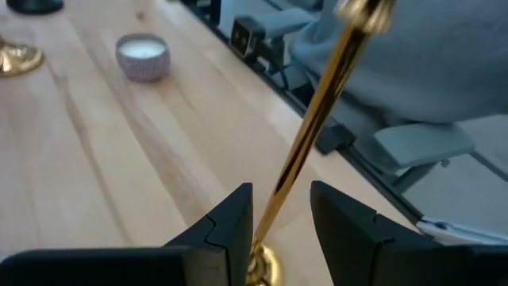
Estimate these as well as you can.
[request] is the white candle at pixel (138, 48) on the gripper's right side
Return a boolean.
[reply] False
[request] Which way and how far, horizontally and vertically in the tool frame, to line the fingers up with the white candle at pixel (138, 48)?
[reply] Left 157 mm and up 61 mm
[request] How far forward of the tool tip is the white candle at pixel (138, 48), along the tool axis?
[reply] Approximately 241 mm
